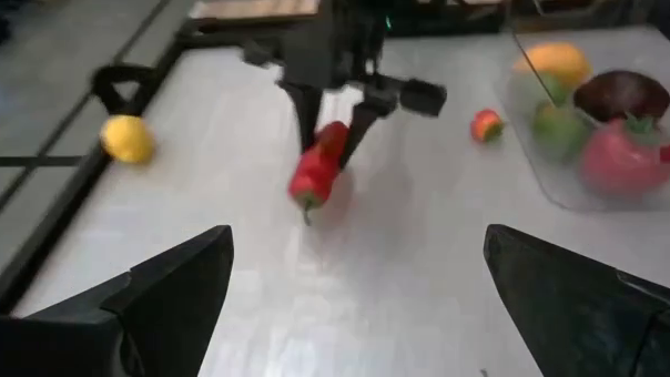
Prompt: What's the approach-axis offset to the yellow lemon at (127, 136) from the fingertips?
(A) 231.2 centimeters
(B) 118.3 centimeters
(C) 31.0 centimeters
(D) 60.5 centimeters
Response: C

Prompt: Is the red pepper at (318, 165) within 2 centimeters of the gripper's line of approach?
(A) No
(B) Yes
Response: A

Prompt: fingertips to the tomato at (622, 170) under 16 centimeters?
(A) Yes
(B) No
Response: B

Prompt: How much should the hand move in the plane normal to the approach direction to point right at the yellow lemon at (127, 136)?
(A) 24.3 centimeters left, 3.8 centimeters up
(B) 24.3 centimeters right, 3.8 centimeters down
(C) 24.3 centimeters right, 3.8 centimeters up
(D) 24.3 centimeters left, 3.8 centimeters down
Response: D

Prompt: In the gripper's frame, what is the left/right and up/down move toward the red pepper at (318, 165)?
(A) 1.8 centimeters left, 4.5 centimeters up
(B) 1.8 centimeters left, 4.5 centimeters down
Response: B

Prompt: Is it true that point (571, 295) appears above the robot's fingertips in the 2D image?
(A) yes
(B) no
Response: B

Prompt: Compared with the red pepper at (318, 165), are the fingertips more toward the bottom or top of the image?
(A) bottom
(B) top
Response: A

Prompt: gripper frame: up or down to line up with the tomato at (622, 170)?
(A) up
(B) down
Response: B

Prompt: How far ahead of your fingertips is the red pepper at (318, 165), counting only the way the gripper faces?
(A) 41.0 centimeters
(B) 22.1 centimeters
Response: B

